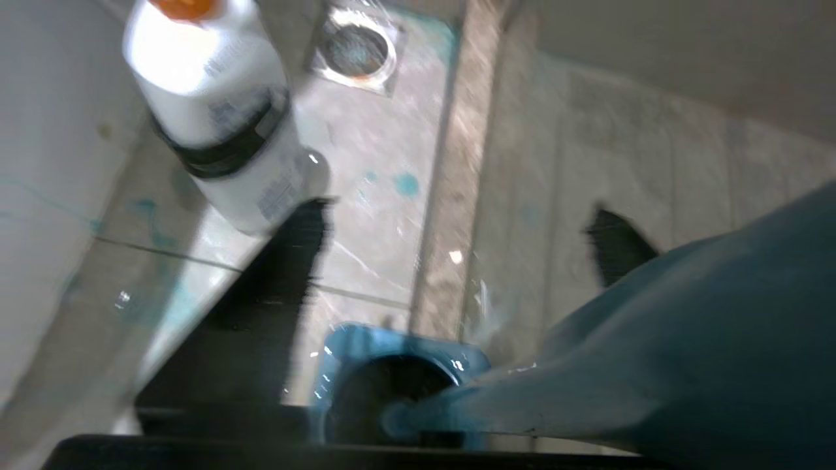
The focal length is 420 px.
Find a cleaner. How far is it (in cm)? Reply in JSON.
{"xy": [215, 124], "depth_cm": 25.8}
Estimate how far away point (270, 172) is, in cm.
34.3
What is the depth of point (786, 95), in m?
0.56
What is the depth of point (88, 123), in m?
0.38
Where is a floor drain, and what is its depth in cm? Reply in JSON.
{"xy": [356, 52], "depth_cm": 52.2}
